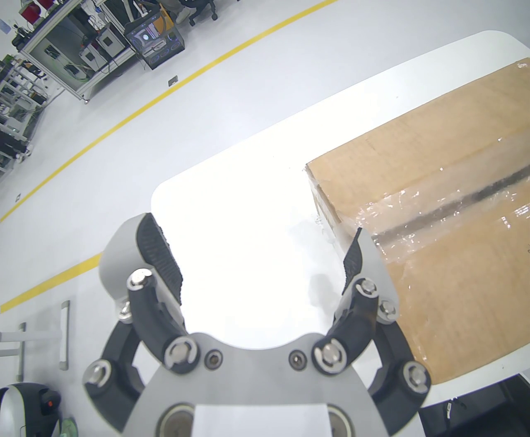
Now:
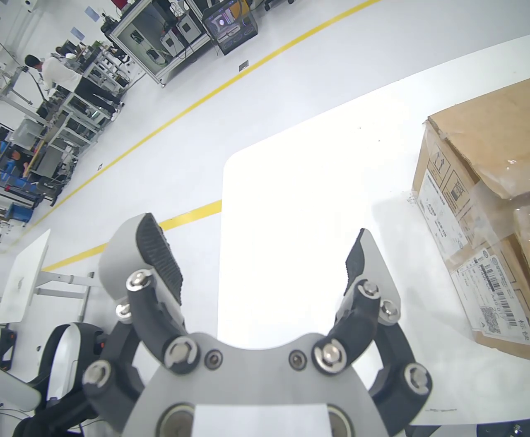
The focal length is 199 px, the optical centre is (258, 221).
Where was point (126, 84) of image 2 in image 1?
[43, 101]
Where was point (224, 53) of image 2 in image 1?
[151, 67]
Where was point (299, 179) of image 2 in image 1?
[224, 208]
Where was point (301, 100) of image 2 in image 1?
[233, 116]
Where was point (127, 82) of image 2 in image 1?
[45, 98]
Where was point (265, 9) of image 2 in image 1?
[190, 25]
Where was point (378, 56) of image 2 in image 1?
[298, 73]
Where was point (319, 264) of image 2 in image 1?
[249, 291]
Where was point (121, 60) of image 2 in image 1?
[37, 75]
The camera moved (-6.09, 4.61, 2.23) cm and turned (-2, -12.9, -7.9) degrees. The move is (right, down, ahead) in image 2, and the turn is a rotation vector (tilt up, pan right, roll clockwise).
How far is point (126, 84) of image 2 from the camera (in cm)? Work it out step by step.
Match in image 1: (43, 101)
Lens distortion: too large to triangulate
Depth by eye: about 421.1 cm
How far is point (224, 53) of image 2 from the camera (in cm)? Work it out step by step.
Match in image 1: (151, 67)
Lens distortion: too large to triangulate
Depth by eye: about 241.1 cm
